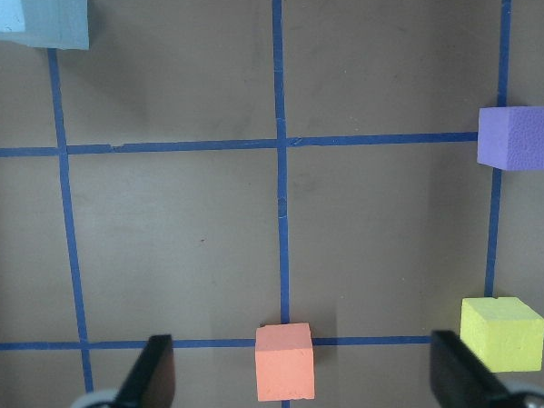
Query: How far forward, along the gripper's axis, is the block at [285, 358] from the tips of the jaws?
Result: Around 26.8 centimeters.
